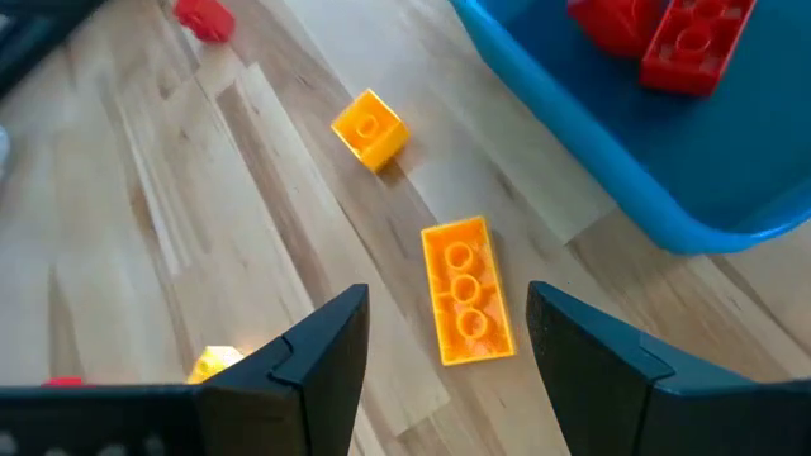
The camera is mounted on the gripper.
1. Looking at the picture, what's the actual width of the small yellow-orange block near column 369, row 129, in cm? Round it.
I'd put it at 4 cm.
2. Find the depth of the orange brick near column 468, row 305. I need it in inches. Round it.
Somewhere near 8 in.
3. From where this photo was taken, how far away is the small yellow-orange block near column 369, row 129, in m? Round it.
It's about 0.24 m away.
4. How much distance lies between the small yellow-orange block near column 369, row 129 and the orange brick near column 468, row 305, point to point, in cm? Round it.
12 cm
